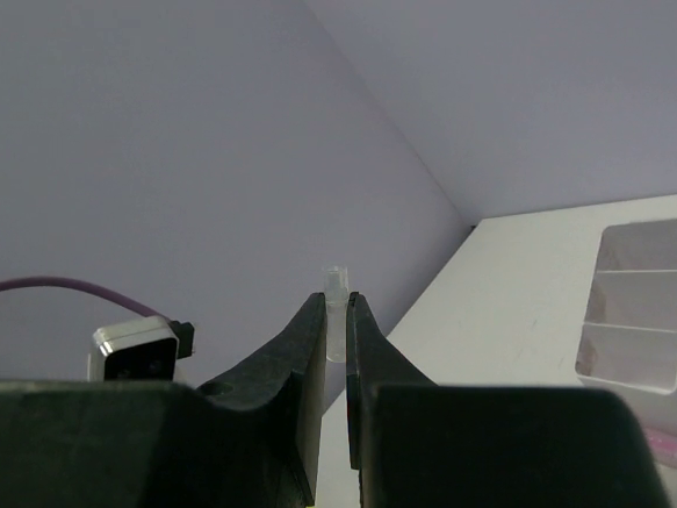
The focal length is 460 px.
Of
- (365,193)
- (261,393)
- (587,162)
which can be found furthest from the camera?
(365,193)

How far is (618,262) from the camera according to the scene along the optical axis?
464mm

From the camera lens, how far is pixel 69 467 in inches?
1.23

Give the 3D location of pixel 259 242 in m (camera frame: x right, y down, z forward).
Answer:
(-0.140, -0.021, 0.817)

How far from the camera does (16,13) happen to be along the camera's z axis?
0.663m

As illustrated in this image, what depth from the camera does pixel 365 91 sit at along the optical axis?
36.53 inches

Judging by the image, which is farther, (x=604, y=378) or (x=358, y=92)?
(x=358, y=92)

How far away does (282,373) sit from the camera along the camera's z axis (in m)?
0.084

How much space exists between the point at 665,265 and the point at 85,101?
0.794 meters

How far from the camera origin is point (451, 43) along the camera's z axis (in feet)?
2.310

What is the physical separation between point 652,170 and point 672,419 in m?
0.399

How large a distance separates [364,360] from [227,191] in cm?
74.3

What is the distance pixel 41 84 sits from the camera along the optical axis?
0.674m

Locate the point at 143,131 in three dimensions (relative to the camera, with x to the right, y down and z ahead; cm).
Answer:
(-31.2, -19.6, 73.5)

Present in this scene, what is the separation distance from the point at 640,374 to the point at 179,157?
704mm

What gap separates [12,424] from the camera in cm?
3.3

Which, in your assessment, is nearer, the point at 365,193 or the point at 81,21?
the point at 81,21
